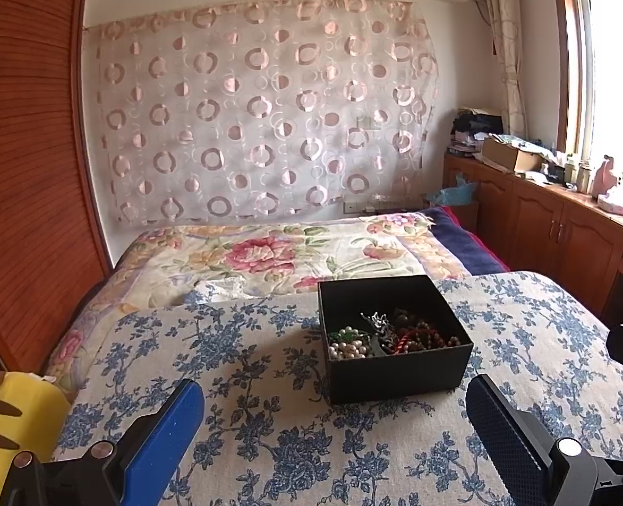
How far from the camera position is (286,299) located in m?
0.431

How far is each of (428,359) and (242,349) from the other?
0.655ft

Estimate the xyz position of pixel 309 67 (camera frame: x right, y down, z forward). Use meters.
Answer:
(-0.030, -1.182, 1.840)

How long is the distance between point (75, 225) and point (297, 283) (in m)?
0.853

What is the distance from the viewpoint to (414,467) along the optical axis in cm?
20.3

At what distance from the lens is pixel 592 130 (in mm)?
1339

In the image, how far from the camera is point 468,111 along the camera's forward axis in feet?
6.367

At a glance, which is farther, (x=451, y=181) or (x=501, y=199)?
(x=451, y=181)

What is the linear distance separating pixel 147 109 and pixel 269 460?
2.167 m

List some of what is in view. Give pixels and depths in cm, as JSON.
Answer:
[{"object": "black open box", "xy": [397, 370], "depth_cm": 25.3}, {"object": "flowered quilt", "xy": [282, 255], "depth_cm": 122.4}, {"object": "blue-flowered cloth", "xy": [282, 483], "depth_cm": 19.9}]

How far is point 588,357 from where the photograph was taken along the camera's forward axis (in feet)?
0.905

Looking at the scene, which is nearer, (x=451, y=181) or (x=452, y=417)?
(x=452, y=417)

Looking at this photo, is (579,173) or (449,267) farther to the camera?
(579,173)

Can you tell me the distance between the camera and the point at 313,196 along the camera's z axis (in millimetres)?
2199

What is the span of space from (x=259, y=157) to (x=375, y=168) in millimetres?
773

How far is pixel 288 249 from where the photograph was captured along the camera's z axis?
1.273m

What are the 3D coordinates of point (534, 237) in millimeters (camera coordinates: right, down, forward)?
(1137, -112, 1398)

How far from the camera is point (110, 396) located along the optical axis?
0.275 meters
